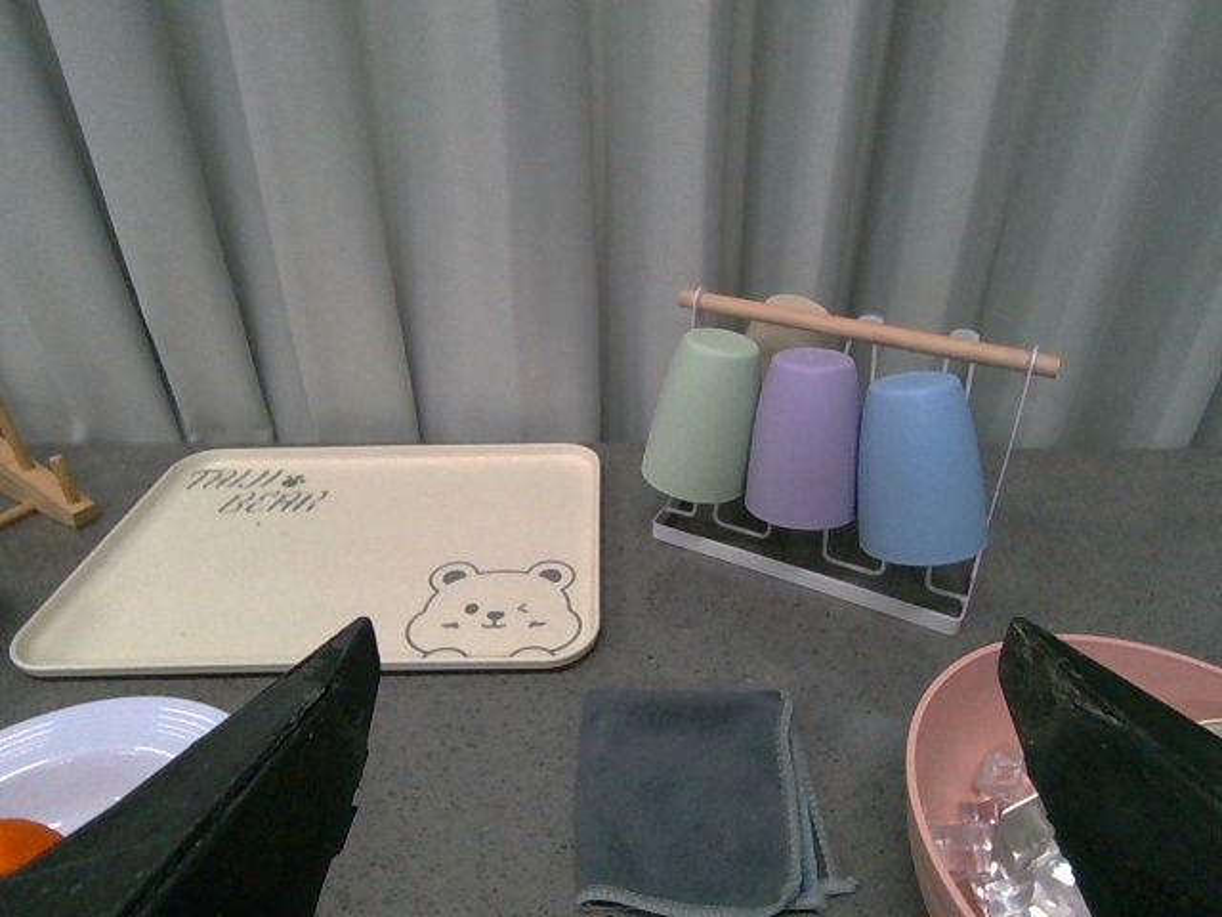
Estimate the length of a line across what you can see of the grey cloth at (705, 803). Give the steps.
Physical span ≈ 12.1 cm
Opposite edges: (575, 803), (814, 803)
Span in pixels = 814 - 575 = 239 px
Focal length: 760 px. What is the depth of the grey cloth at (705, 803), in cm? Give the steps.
Distance from the camera = focal length * physical span / span in pixels = 760 * 12.1 / 239 = 38.5 cm
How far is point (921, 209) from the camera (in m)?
0.64
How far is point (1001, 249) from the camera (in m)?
0.68
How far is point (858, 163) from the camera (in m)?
0.63
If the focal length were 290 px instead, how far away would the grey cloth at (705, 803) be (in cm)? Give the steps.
Distance from the camera = focal length * physical span / span in pixels = 290 * 12.1 / 239 = 14.7 cm
